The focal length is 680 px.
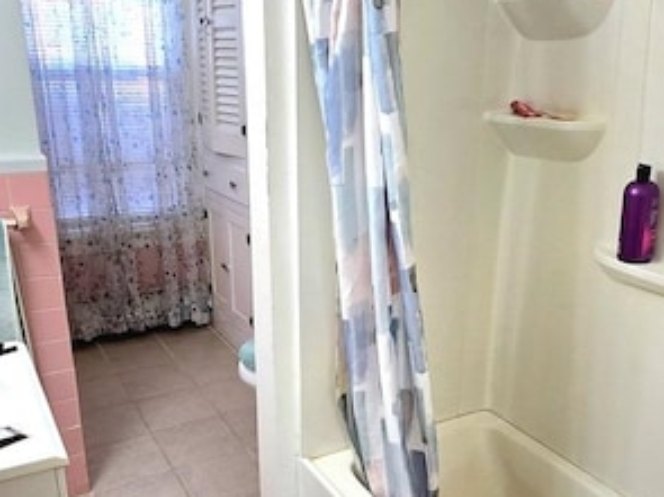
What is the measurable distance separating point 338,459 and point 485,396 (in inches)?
23.3

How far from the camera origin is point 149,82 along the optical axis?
356 centimetres

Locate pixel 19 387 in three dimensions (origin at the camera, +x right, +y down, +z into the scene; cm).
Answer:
(-77, 35, 167)

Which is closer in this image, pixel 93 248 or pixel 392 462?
pixel 392 462

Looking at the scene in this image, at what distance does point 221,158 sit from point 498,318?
1.87 metres

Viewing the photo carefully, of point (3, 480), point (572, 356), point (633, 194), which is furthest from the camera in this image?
point (572, 356)

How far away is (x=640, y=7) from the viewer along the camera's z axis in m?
1.64

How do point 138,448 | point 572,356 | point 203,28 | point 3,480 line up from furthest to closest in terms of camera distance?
1. point 203,28
2. point 138,448
3. point 572,356
4. point 3,480

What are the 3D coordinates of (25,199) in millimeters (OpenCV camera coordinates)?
(-963, -149, 2175)

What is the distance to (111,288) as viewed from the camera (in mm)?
3724

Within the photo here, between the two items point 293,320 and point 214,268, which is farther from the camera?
point 214,268

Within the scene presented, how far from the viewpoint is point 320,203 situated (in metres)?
1.82

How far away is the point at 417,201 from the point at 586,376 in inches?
27.0

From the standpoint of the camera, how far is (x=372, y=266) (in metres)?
1.66

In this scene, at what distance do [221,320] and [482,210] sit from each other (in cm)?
216

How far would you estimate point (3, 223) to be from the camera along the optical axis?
2.08 metres

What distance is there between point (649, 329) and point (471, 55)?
871 mm

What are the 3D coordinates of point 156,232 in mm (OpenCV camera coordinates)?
(-962, -76, 3771)

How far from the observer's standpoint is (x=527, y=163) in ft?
6.56

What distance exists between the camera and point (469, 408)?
7.34 ft

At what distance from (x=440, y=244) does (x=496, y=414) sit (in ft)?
2.09

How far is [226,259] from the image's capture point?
3690 millimetres

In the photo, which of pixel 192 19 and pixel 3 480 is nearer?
pixel 3 480
